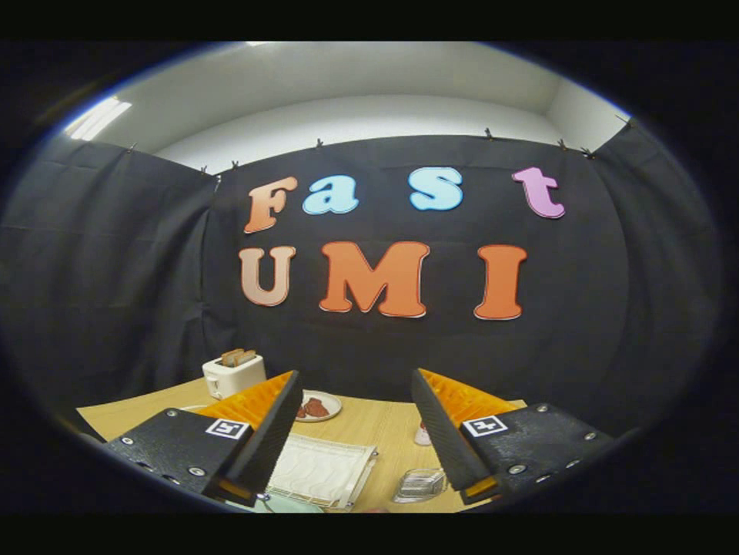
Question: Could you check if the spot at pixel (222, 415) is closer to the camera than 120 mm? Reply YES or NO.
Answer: YES

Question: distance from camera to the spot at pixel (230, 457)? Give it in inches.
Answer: 1.9 in

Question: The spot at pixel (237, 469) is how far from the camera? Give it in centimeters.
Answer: 4.7 cm

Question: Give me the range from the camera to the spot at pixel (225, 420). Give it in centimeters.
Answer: 6.7 cm

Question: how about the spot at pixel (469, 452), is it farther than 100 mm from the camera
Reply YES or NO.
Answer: NO

